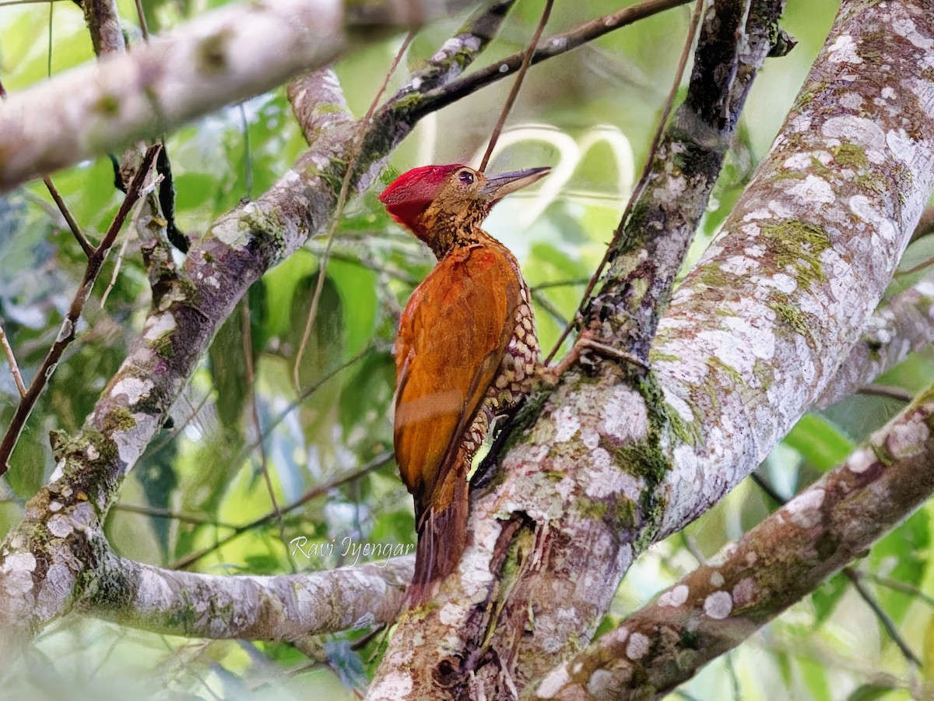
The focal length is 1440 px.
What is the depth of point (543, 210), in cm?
78.3
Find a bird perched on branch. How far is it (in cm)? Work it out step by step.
Pixel: (454, 347)
Opposite edges: (424, 598), (468, 168)
Size in pixels = sqrt((468 - 424)**2 + (598 - 168)**2) = 432 px
Physical size ~ 21.1 cm
Depth = focal length * physical size / size in pixels = 1440 * 21.1 / 432 = 70.3 cm
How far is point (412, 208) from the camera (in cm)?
76.8
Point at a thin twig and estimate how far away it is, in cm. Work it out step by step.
Pixel: (340, 209)
Opposite edges: (295, 389), (412, 29)
Size in pixels = sqrt((412 - 295)**2 + (389 - 29)**2) = 379 px
Physical size ~ 18.8 cm
Depth = focal length * physical size / size in pixels = 1440 * 18.8 / 379 = 71.4 cm
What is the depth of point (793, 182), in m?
0.767
